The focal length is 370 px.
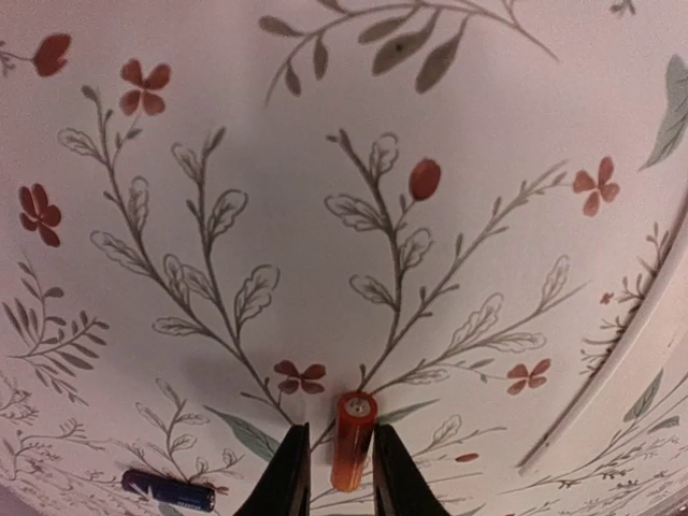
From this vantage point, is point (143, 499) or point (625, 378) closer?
point (625, 378)

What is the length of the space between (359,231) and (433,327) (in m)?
0.03

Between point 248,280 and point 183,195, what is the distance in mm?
22

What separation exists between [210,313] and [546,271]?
0.253ft

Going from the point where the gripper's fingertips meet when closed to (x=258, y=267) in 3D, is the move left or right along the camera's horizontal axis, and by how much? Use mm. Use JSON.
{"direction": "left", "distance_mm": 17}

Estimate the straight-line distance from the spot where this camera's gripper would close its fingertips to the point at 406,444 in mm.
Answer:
24

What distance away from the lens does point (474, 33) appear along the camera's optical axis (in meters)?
0.05

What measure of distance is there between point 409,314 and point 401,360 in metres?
0.01

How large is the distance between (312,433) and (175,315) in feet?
0.18

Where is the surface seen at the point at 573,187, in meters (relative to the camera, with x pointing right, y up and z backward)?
(0.047, 0.013, -0.064)

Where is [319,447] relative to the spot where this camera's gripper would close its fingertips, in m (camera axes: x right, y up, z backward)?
(-0.007, -0.009, -0.012)

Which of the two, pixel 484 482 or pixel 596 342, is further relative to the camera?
pixel 484 482

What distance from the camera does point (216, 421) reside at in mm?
101

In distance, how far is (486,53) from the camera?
2.11 inches

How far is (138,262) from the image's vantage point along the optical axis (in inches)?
2.96

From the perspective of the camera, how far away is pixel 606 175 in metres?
0.06

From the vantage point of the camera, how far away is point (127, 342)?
3.44 inches

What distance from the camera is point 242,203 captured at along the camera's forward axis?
0.223 feet

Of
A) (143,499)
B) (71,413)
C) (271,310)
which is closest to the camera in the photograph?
(271,310)

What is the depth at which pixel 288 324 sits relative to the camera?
81mm

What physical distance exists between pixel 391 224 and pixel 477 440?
0.08 meters

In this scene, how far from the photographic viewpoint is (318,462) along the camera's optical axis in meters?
0.11

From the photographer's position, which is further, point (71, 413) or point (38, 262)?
point (71, 413)

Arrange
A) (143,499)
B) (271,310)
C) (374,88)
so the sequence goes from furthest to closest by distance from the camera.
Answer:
1. (143,499)
2. (271,310)
3. (374,88)

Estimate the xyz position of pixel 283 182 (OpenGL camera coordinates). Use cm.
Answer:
(-1.1, 1.3, -6.6)

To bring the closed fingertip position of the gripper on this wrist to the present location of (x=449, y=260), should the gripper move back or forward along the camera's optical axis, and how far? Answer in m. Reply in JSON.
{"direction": "back", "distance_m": 0.020}

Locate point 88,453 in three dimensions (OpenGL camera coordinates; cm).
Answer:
(-11.8, -9.4, -12.5)
